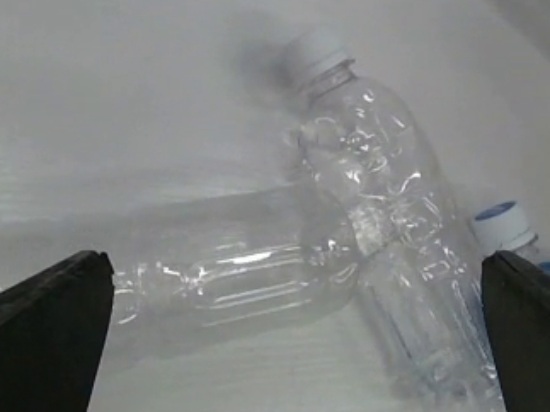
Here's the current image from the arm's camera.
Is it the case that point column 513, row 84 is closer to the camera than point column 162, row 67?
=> Nope
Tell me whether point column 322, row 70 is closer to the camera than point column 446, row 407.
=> Yep
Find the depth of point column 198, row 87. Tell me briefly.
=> Roughly 33.0 cm.
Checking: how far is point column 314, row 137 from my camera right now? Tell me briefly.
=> 35.0 cm from the camera.
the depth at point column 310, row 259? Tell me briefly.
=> Maybe 34.7 cm.
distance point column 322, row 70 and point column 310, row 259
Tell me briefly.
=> Approximately 9.8 cm.
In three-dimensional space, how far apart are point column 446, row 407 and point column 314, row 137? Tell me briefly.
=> Somewhere around 17.2 cm.
